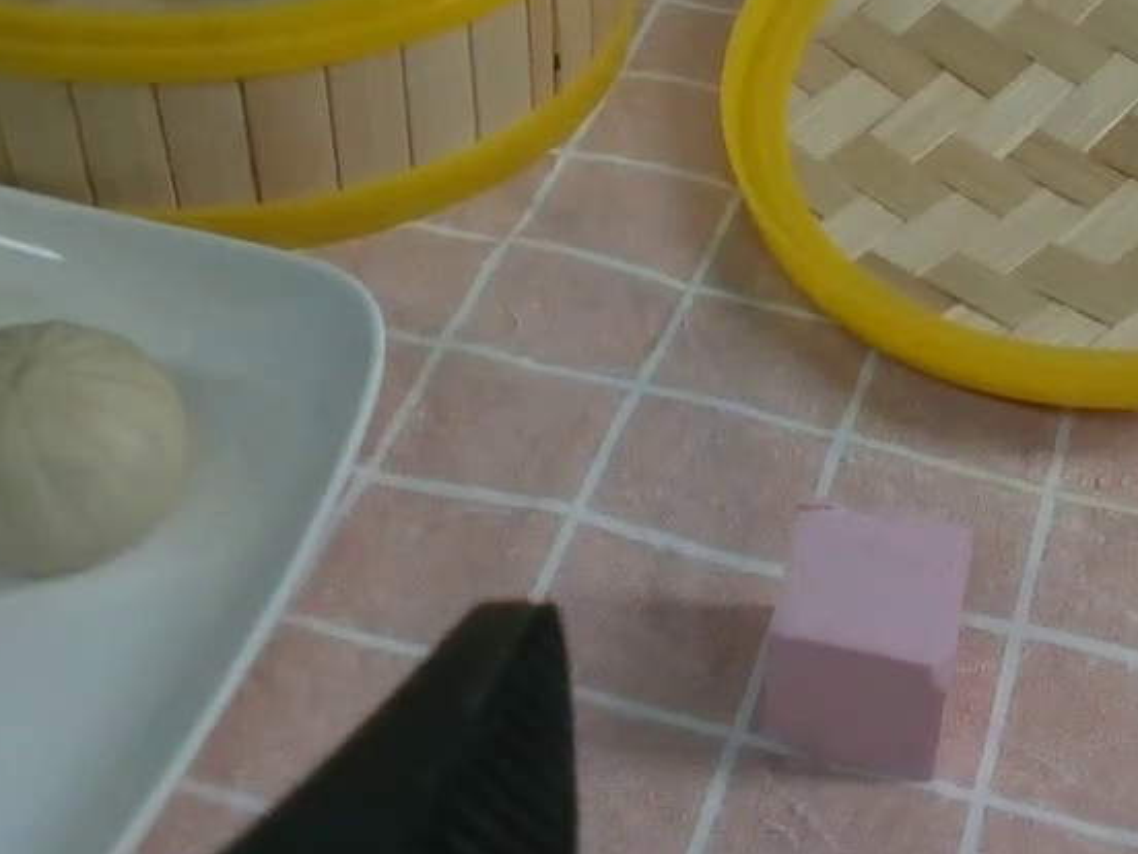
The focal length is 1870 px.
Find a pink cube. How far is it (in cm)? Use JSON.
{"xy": [860, 650], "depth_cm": 33.8}
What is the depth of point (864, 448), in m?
0.421
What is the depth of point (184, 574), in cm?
37.5
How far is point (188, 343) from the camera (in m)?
0.420
